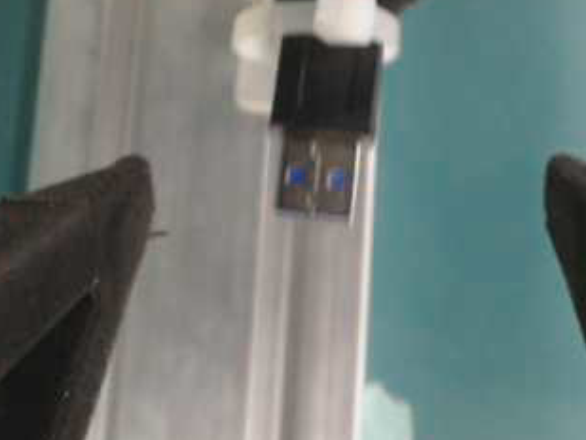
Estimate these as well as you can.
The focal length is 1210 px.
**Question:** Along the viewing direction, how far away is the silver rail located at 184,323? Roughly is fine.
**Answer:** 21 cm.

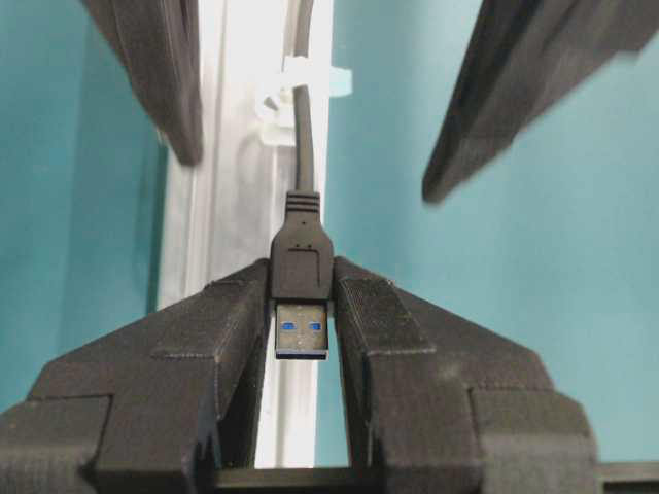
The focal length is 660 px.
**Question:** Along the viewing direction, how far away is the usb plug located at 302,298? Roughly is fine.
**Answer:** 15 cm.

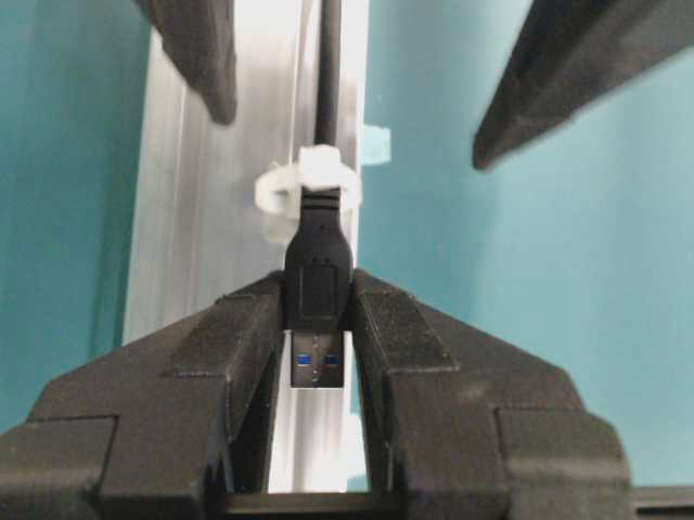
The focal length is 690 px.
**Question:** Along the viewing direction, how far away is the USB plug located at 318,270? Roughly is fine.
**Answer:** 16 cm.

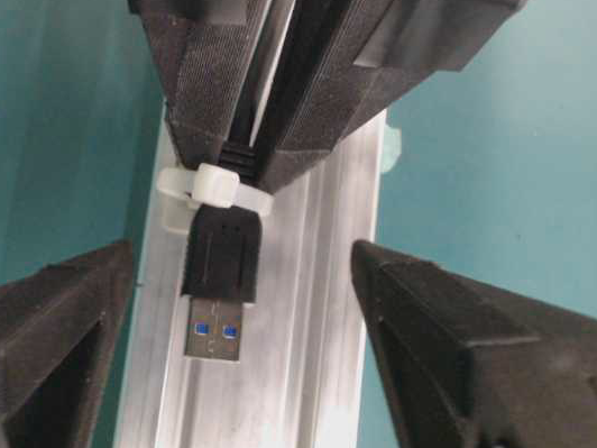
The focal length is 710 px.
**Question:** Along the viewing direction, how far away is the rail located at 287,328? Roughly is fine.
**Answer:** 18 cm.

